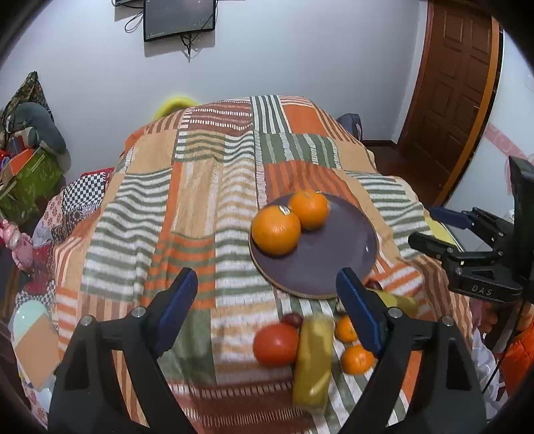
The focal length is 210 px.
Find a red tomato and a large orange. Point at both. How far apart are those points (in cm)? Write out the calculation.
Red tomato: pixel (275, 345), depth: about 16.5 cm
Large orange: pixel (275, 229), depth: about 25.9 cm
Gap across the image: about 10.4 cm
Depth gap = 25.9 - 16.5 = 9.4 cm
Straight-line distance = sqrt(gap across the image^2 + depth gap^2) = sqrt(10.4^2 + 9.4^2) = 14.0 cm
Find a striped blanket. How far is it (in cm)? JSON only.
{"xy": [192, 178], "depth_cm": 37.6}
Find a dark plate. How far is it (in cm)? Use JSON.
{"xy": [347, 241], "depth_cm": 29.6}
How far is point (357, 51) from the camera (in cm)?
107.1
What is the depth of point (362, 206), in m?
0.35
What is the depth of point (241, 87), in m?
1.10
